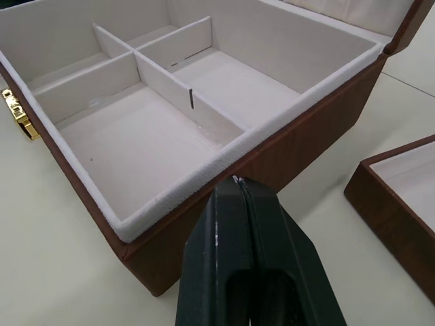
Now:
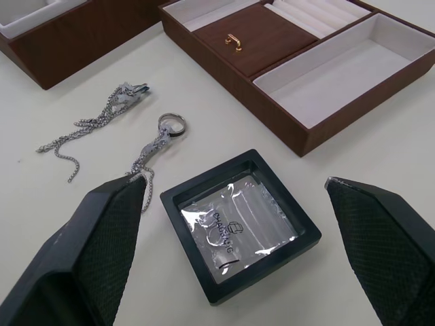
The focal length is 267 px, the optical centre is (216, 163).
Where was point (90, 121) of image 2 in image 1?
out of view
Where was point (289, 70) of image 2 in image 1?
out of view
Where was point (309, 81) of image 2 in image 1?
out of view
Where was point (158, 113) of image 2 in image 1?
out of view
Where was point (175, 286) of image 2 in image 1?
out of view
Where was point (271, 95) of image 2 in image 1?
out of view
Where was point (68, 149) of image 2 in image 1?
out of view
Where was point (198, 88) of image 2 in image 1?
out of view
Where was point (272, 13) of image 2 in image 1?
out of view
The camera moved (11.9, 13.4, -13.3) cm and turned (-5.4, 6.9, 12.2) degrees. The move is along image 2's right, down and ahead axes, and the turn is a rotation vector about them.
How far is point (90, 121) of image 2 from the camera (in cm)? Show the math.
In image 1: out of view, so can't triangulate
Estimated depth ≈ 22.1 cm
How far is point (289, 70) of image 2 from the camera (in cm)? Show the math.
In image 1: out of view, so can't triangulate
Estimated depth ≈ 21.2 cm
